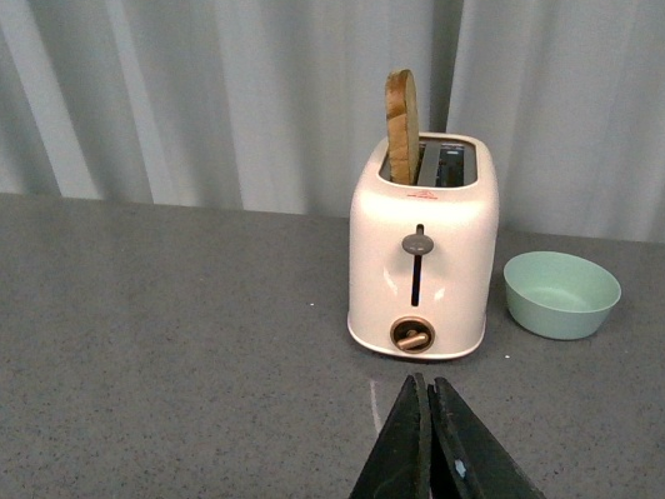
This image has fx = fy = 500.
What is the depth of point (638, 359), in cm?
48.7
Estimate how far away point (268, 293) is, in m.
0.579
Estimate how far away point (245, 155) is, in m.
0.731
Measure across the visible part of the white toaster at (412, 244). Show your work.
Real size ≈ 12.1 cm
Edges: (350, 240), (494, 251)
Size in the image = √((494 - 350)² + (251 - 240)²) = 144 px
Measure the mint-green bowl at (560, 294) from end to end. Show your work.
Real size ≈ 11.4 cm
Edges: (506, 295), (620, 295)
Size in the image = 620 - 506 = 114 px
